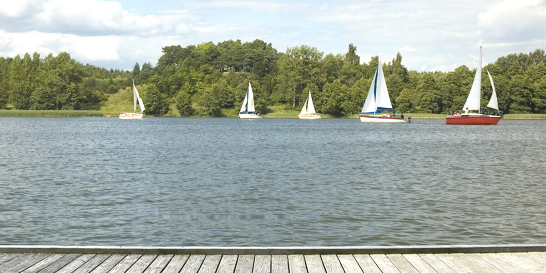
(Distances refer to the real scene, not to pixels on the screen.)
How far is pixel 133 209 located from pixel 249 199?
12.2 feet

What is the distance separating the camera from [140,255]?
7.37 m

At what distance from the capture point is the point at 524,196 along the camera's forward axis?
17.3 meters

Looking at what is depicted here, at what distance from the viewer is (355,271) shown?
6664mm

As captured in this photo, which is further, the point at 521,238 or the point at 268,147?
the point at 268,147

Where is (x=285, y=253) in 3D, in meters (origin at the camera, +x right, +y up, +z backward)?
(0.18, -1.65, -7.40)

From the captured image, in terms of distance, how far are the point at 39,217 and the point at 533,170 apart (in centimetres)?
2172

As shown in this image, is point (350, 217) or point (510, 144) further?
point (510, 144)

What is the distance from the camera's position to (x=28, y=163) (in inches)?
1056

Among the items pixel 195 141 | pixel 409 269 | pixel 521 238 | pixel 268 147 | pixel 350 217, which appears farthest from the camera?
pixel 195 141

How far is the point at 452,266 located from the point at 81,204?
1171 centimetres

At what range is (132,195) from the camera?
56.0ft

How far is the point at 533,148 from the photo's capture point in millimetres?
39375

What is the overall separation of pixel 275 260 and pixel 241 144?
3485 cm

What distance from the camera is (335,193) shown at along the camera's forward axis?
1783cm

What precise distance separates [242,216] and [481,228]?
233 inches

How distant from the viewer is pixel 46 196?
1681 cm

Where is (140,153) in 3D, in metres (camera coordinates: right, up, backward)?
(-8.44, -1.09, -33.62)

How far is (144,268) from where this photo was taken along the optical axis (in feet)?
22.2

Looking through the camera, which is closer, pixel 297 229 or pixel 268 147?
pixel 297 229

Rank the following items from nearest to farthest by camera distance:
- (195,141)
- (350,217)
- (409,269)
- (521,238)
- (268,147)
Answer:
(409,269)
(521,238)
(350,217)
(268,147)
(195,141)

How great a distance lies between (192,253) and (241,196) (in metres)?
9.95

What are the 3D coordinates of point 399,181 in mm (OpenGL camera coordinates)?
(5041, -1807, -21031)
